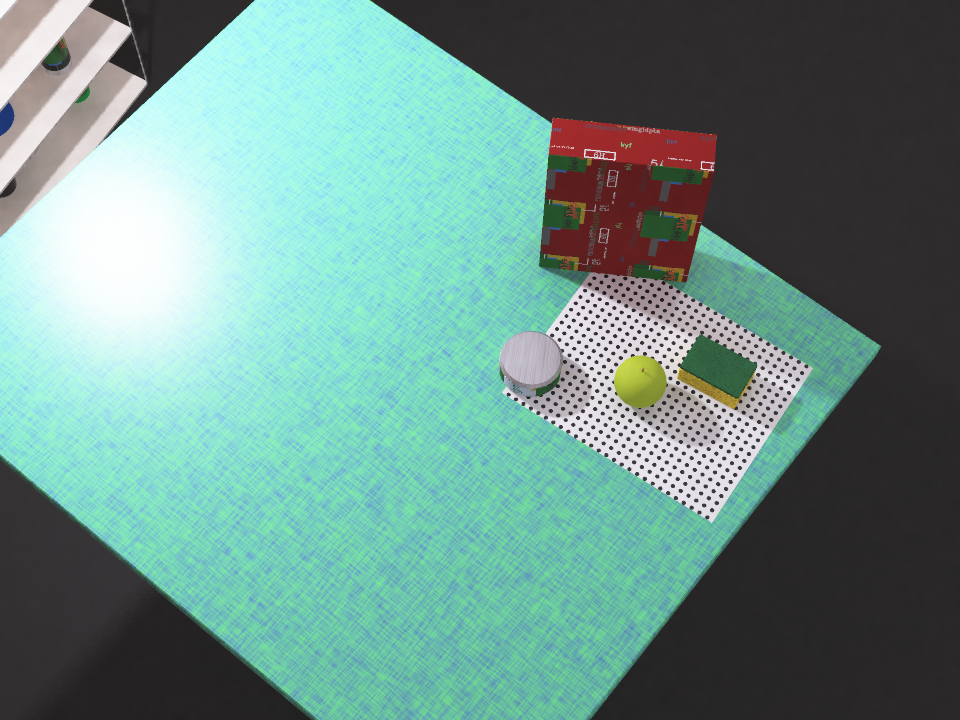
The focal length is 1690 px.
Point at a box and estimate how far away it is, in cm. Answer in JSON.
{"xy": [625, 199], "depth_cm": 215.1}
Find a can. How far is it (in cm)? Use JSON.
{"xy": [530, 363], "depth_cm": 223.5}
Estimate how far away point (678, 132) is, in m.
2.093
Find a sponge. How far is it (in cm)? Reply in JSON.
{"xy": [717, 371], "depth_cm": 222.8}
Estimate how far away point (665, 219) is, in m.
2.184
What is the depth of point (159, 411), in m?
2.239
